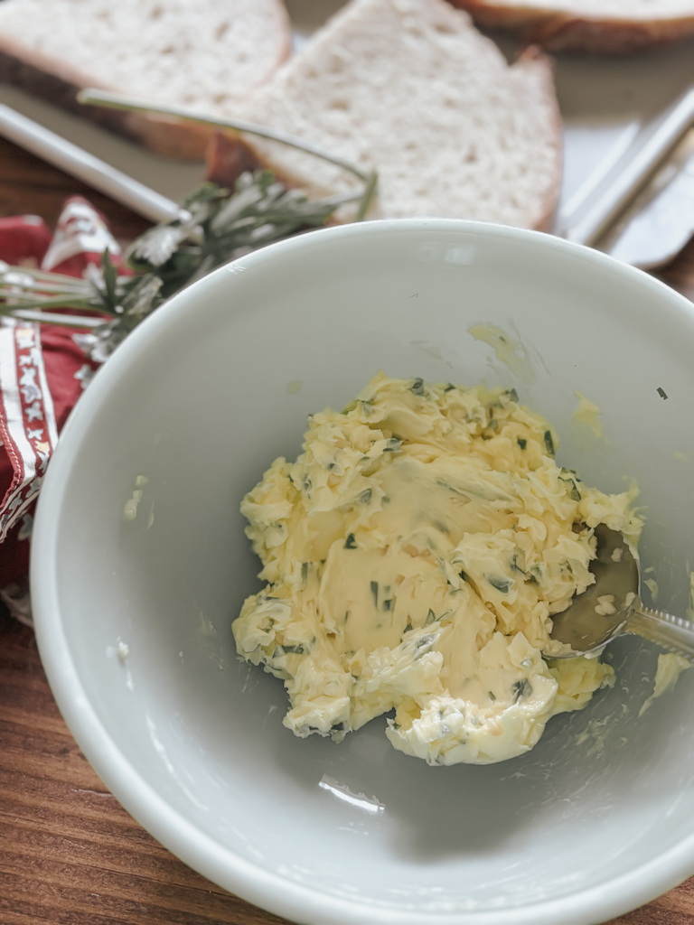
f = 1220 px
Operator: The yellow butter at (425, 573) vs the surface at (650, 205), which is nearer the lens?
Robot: It's the yellow butter at (425, 573).
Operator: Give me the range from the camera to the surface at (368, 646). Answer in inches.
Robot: 11.9 inches or so.
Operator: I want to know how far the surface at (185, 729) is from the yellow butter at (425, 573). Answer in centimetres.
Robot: That's roughly 7.1 centimetres.
